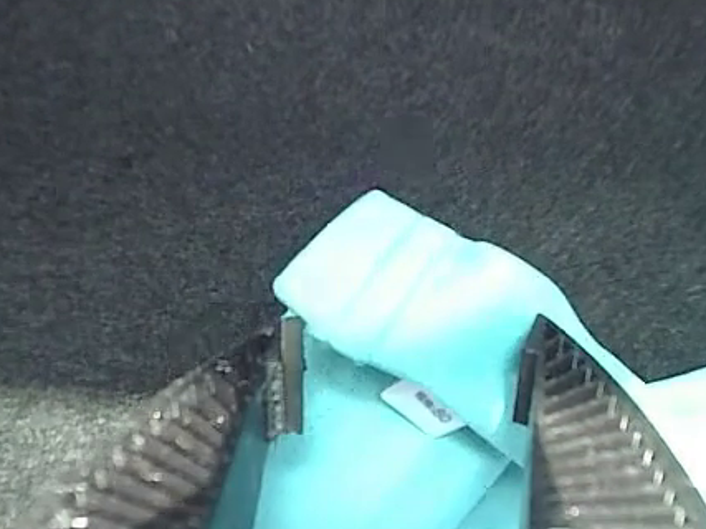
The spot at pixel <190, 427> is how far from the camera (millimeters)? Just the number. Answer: 103
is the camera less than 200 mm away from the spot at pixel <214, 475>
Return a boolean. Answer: true
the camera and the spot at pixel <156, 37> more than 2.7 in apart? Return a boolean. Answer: true
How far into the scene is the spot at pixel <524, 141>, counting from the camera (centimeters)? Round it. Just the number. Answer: 16
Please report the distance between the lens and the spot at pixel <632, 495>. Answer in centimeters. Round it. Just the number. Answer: 9
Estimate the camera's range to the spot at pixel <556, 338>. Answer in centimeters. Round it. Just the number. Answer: 12
